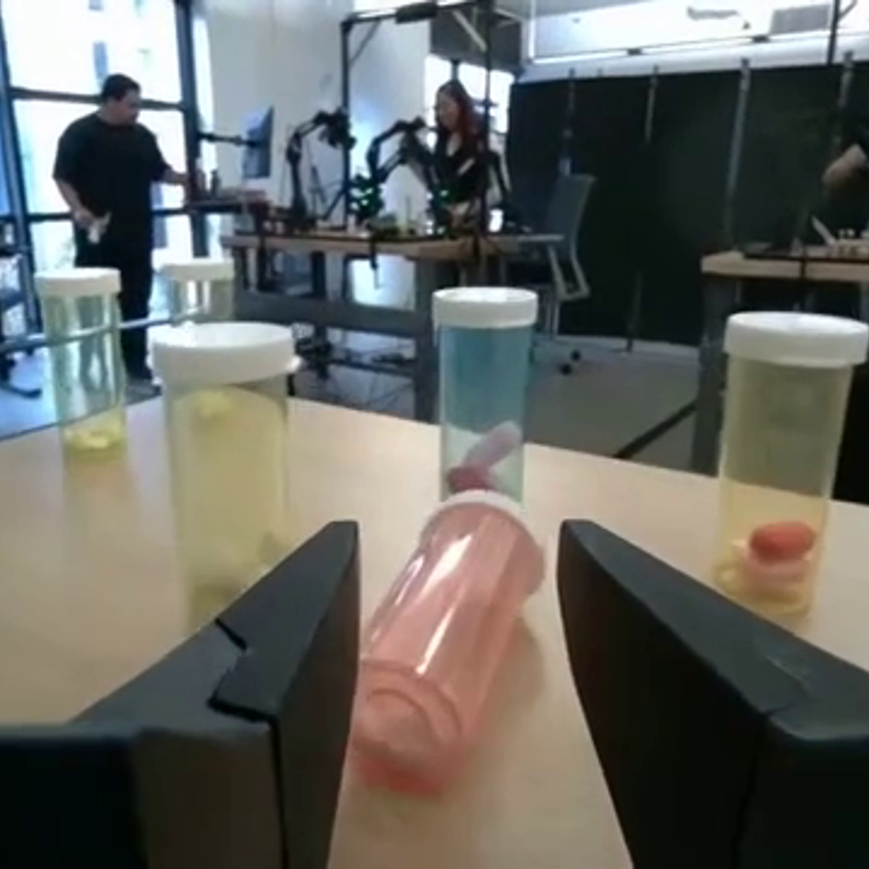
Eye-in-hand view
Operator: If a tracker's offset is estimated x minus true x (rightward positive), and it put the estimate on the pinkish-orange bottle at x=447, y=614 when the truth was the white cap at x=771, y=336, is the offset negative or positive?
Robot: Negative.
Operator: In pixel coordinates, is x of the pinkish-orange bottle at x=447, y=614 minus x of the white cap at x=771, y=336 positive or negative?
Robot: Negative.
